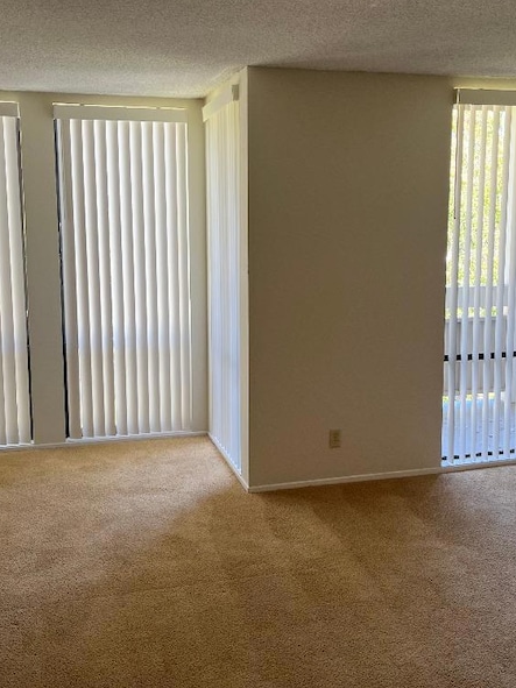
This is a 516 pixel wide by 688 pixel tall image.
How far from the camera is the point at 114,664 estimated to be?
8.63 ft

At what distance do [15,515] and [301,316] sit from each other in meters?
1.92

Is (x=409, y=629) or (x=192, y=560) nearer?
(x=409, y=629)

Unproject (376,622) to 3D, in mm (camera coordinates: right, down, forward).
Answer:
(474, 1107, 2869)

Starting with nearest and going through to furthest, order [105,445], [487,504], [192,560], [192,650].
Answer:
[192,650] → [192,560] → [487,504] → [105,445]

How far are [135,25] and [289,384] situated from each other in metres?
2.12

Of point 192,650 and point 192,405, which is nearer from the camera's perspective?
point 192,650

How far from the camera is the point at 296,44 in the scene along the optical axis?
326 cm

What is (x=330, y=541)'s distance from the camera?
356 cm

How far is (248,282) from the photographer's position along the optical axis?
398 centimetres

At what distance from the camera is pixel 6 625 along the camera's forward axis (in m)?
2.87

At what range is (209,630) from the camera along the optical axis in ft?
9.29

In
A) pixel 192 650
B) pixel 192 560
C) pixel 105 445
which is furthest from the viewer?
pixel 105 445

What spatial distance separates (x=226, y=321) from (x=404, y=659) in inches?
96.6

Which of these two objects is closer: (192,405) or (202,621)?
(202,621)

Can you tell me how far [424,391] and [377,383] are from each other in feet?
1.07

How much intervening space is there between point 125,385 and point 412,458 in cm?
206

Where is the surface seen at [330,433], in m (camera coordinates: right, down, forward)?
(0.43, 0.53, 4.26)

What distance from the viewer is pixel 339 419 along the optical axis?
426 cm

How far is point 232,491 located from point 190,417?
3.84 feet

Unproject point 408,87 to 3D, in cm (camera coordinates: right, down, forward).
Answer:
(88, -149, 404)

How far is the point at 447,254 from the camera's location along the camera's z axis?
4.31 m

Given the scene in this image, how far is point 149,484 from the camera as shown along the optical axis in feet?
14.2
